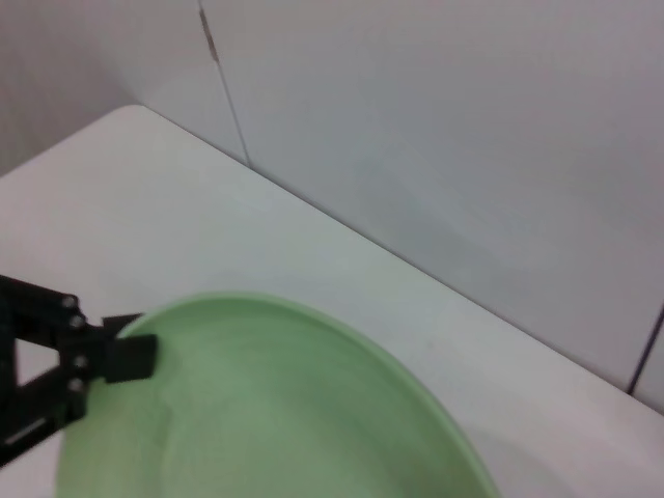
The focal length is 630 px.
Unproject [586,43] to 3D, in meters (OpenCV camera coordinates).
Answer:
(0.111, -0.093, 0.283)

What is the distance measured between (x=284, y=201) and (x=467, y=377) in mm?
246

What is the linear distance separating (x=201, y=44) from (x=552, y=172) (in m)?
0.333

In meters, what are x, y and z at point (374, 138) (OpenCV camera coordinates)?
(0.025, -0.080, 0.447)

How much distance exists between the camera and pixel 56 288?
55.7 centimetres

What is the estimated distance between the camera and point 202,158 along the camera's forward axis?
0.655 m

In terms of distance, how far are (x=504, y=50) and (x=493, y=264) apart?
0.547ft

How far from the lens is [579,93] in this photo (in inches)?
11.92

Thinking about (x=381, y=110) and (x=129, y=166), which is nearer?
(x=381, y=110)

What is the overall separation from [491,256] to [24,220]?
1.498 feet

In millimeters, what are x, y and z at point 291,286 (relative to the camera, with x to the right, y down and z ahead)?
(-40, 30, 521)

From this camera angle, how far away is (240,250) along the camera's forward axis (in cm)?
55.7

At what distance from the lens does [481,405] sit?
42.9 centimetres

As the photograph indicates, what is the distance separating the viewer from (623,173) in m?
0.314

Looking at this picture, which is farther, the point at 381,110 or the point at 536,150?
the point at 381,110

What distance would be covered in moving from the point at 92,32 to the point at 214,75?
0.751ft

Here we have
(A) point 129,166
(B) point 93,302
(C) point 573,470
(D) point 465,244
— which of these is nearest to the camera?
(C) point 573,470

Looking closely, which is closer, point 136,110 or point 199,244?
point 199,244

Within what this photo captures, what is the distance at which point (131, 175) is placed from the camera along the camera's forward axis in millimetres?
651

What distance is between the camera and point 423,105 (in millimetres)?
386

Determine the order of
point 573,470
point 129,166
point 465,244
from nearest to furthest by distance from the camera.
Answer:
point 573,470 → point 465,244 → point 129,166

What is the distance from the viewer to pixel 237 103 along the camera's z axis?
0.564 m

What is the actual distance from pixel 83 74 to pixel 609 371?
0.709 metres
